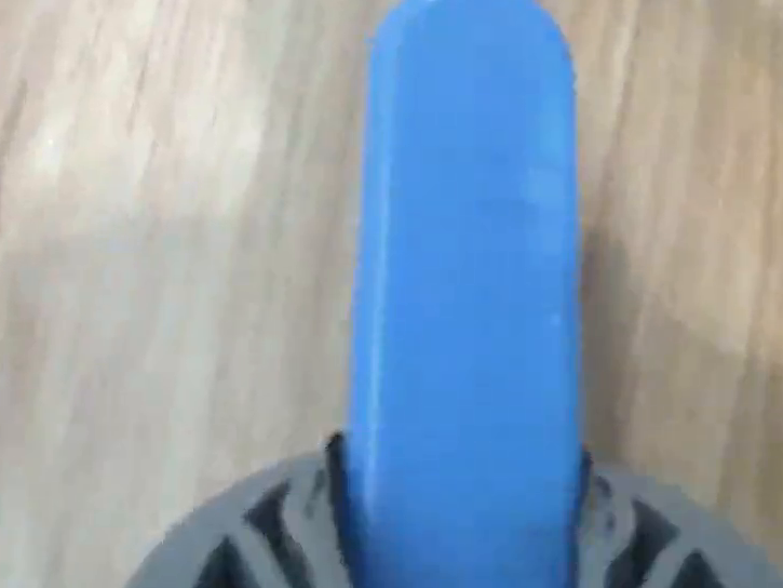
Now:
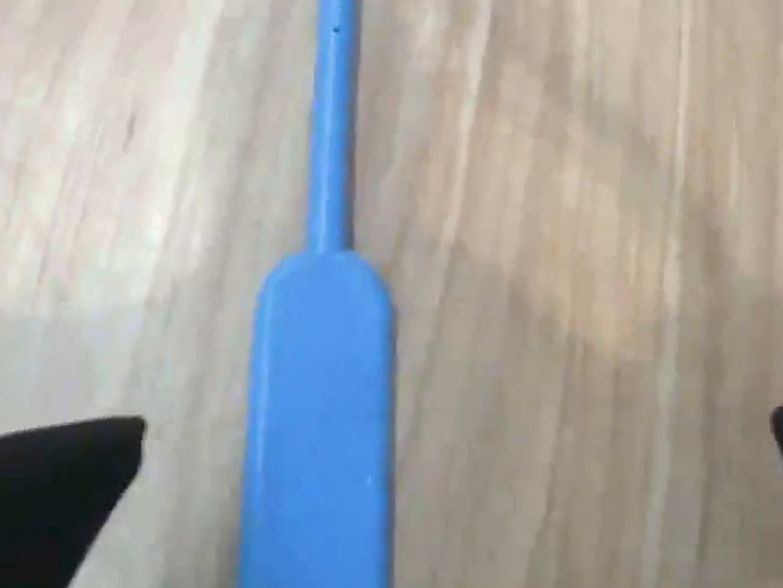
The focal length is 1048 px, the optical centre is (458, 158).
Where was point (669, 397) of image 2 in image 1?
out of view
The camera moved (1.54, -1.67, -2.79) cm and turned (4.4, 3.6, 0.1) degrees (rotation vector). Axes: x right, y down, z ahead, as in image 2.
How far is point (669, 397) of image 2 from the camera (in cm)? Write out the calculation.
Same point in image 1: out of view, so can't triangulate
Depth ≈ 17.1 cm
